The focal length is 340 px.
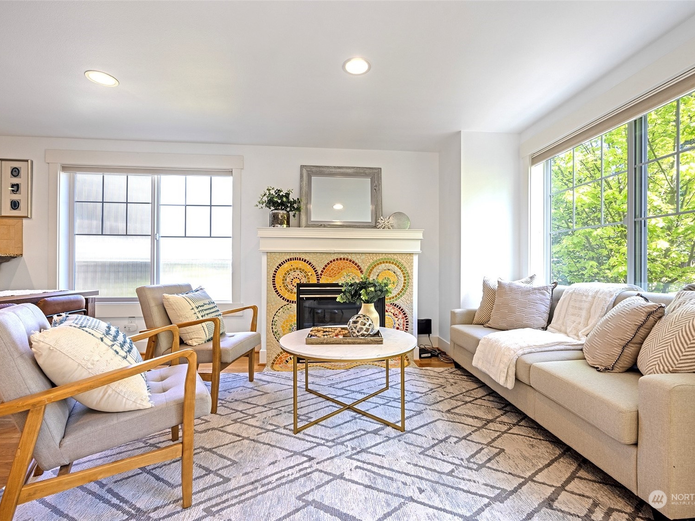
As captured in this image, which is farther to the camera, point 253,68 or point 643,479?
point 253,68

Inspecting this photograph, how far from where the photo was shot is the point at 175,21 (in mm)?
1891

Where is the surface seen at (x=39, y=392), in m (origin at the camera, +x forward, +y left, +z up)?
(1.21, 1.09, -0.46)

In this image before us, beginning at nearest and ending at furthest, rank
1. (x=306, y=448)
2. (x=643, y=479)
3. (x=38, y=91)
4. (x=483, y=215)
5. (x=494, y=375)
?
(x=643, y=479)
(x=306, y=448)
(x=494, y=375)
(x=38, y=91)
(x=483, y=215)

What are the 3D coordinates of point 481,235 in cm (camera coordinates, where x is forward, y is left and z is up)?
(354, -139, 25)

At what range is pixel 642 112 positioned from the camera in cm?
226

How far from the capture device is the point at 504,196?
3.59 meters

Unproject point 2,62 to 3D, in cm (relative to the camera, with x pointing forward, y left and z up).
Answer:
(229, 230, 131)

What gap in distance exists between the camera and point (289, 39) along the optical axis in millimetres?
2056

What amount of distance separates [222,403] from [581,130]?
3.52 m

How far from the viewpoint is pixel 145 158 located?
385 cm

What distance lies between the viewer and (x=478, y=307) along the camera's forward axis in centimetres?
338

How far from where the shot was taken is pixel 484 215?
355 cm

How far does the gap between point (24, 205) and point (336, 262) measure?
3.43 metres

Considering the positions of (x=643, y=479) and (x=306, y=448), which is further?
(x=306, y=448)

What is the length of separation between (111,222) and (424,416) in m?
3.94

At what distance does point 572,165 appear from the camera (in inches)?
122

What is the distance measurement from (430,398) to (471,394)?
0.33 m

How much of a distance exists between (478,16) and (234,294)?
134 inches

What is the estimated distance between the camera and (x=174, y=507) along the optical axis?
1400 millimetres

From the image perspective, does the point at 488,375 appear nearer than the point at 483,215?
Yes

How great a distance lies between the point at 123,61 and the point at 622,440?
3408 mm

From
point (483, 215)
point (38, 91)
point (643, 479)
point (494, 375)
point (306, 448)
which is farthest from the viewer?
point (483, 215)
